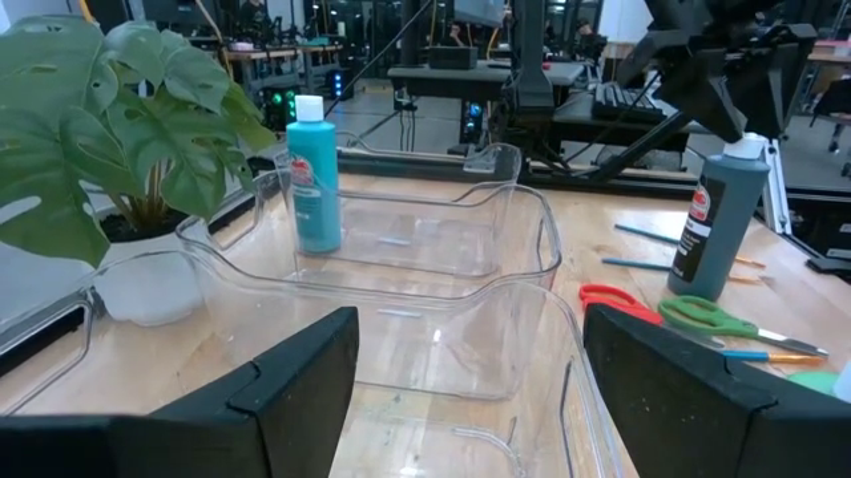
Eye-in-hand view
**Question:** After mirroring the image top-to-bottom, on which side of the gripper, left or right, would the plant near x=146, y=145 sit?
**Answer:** left

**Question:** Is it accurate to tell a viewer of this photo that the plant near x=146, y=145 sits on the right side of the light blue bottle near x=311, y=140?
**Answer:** no

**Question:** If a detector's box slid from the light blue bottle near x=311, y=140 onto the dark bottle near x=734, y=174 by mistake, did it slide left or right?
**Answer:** right

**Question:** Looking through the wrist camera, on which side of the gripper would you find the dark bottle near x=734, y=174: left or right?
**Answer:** right

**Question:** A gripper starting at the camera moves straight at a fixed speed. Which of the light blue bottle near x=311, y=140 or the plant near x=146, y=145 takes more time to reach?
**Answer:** the light blue bottle

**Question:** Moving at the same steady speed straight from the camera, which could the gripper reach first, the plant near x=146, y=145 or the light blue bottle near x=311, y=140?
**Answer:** the plant

